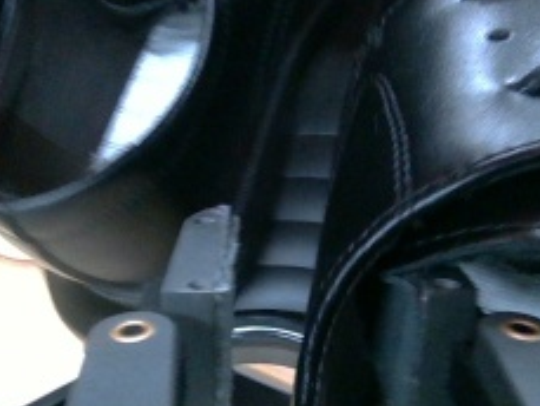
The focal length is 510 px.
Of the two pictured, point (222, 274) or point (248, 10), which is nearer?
point (222, 274)

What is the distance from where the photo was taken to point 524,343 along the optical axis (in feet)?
0.217

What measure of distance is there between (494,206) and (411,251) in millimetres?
13

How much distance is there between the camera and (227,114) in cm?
15.4

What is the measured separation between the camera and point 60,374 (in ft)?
1.000

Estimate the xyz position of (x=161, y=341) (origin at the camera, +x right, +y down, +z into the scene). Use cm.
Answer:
(-1.6, 2.0, 7.2)

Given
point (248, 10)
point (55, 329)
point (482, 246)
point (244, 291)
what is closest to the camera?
point (482, 246)

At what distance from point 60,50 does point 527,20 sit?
6.07 inches

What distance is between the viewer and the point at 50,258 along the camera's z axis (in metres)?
0.141

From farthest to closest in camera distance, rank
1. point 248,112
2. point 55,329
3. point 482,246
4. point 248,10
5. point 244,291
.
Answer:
point 55,329, point 244,291, point 248,112, point 248,10, point 482,246

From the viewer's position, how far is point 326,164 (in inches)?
8.13

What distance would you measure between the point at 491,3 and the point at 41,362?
0.316 meters

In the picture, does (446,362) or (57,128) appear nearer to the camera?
(446,362)

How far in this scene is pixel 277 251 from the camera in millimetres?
200

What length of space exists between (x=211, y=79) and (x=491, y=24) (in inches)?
2.86

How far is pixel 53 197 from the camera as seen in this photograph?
0.125 m

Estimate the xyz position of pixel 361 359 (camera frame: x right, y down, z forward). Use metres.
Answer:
(0.016, 0.027, 0.087)

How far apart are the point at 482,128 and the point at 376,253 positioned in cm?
2.4

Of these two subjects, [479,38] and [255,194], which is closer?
[479,38]

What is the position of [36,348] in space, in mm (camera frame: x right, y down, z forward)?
(-150, 93, 320)

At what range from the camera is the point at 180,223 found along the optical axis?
0.509ft

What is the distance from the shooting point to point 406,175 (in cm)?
7.9
